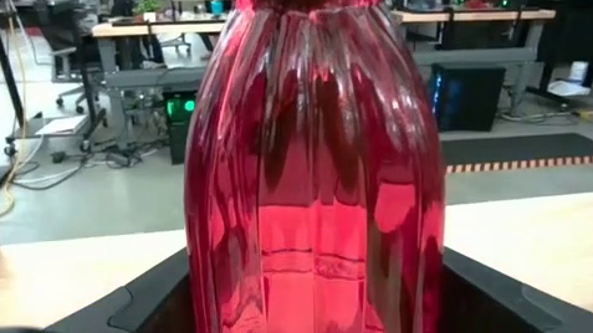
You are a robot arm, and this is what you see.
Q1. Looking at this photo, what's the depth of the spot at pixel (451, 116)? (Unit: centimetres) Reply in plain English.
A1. The estimated depth of the spot at pixel (451, 116) from the camera is 311.5 cm.

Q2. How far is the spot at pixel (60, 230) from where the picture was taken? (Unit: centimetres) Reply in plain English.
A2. In this image, the depth of the spot at pixel (60, 230) is roughly 193.7 cm.

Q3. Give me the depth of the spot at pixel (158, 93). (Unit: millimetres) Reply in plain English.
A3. The distance from the camera to the spot at pixel (158, 93) is 2788 mm.

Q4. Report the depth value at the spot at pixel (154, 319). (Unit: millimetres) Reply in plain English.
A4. In camera coordinates, the spot at pixel (154, 319) has a depth of 61 mm.

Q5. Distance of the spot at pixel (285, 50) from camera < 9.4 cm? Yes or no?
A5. yes

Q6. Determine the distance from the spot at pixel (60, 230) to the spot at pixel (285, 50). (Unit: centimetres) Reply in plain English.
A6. distance from the spot at pixel (60, 230) to the spot at pixel (285, 50) is roughly 223.2 cm

